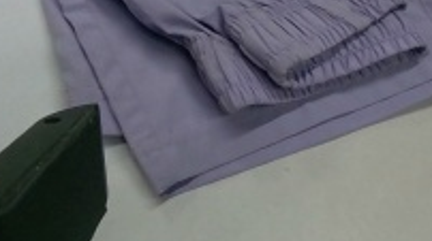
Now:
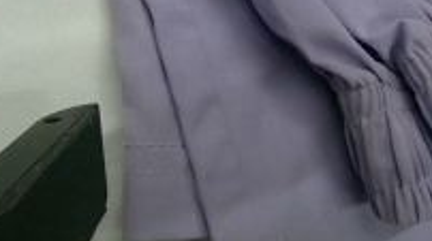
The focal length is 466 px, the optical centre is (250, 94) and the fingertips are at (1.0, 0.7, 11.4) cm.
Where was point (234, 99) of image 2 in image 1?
[128, 62]
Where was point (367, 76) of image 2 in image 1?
[200, 34]
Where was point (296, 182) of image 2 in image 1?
[173, 101]
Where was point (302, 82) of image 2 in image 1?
[170, 52]
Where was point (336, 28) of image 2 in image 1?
[179, 14]
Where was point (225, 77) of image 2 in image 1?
[121, 52]
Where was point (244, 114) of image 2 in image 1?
[135, 69]
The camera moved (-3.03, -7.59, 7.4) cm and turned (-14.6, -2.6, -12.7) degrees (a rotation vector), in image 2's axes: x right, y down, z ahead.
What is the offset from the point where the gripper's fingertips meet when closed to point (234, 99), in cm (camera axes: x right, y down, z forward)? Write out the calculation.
Match in image 1: (128, 62)
Lens distortion: small
Corrected for the turn = (128, 62) rotated by (14.6, 2.6, 12.7) degrees = (168, -86)
Disparity in y = -86 - 99 = -185 px
Pixels from centre = -86 - 94 = -180 px
Depth = (focal length × move down - pixels from centre × move ahead) / disparity = (466 × (-7.59) - (-180) × 7.4) / (-185) = (-3536.94 - (-1332)) / (-185) = -2204.94 / (-185) = 11.9 cm
Right of the camera = (x - centre x) × depth / focal length = (234 - 250) × 11.9 / 466 = -0.4 cm
Down from the camera = (y - centre y) × depth / focal length = (99 - 94) × 11.9 / 466 = 0.1 cm
From the fingertips = (right, down, depth) - fingertips = (-0.4, 0.1, 11.9) - (1.0, 0.7, 11.4) = (-1.4, -0.6, 0.5) cm
If I closed now, would that point be between the fingertips? maybe
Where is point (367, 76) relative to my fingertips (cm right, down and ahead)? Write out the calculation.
Match in image 1: (200, 34)
Lens distortion: small
Corrected for the turn = (200, 34) rotated by (14.6, 2.6, 12.7) degrees = (248, -100)
Disparity in y = -100 - 76 = -176 px
Pixels from centre = -100 - 94 = -194 px
Depth = (focal length × move down - pixels from centre × move ahead) / disparity = (466 × (-7.59) - (-194) × 7.4) / (-176) = (-3536.94 - (-1435.6)) / (-176) = -2101.34 / (-176) = 11.9 cm
Right of the camera = (x - centre x) × depth / focal length = (367 - 250) × 11.9 / 466 = 3.0 cm
Down from the camera = (y - centre y) × depth / focal length = (76 - 94) × 11.9 / 466 = -0.5 cm
From the fingertips = (right, down, depth) - fingertips = (3.0, -0.5, 11.9) - (1.0, 0.7, 11.4) = (2.0, -1.2, 0.5) cm
If I closed now, would that point be between the fingertips? maybe
